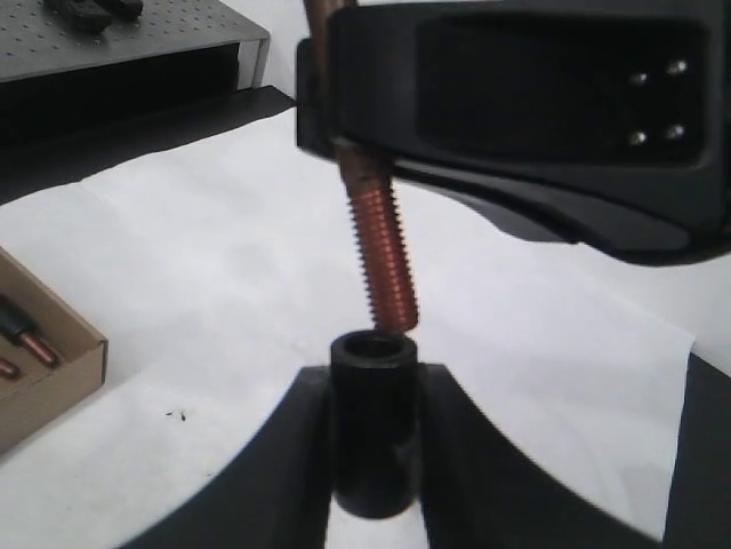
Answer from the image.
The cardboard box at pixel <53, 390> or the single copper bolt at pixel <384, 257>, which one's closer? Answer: the single copper bolt
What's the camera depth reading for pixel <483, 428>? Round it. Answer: 9 centimeters
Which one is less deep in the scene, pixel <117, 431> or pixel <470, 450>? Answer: pixel <470, 450>
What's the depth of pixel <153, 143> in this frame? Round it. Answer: 60 centimeters
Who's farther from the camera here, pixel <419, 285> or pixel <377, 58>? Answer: pixel <419, 285>
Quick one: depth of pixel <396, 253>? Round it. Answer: 11 centimeters
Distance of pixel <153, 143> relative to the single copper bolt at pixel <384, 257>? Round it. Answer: 55 centimeters
